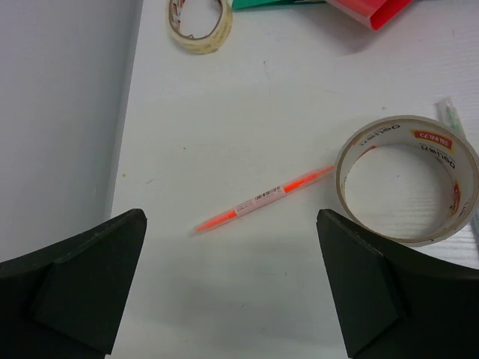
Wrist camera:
<question>Is the orange pen at [262, 200]'s pixel column index in the image lower than the tape roll at [407, 179]'s?</question>
<answer>yes</answer>
<question>To tow the tape roll at [407, 179] closer to the centre of the photo, which side of it should the rope be tied to, right or left?</question>
<answer>left</answer>
